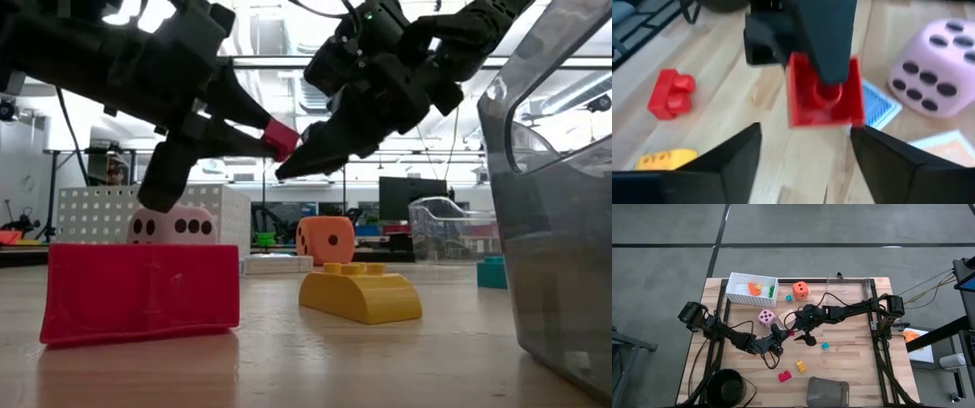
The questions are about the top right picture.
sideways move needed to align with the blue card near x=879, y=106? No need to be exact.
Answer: right by 9 centimeters
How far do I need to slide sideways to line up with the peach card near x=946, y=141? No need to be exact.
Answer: right by 15 centimeters
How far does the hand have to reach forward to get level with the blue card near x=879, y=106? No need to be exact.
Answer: approximately 10 centimeters
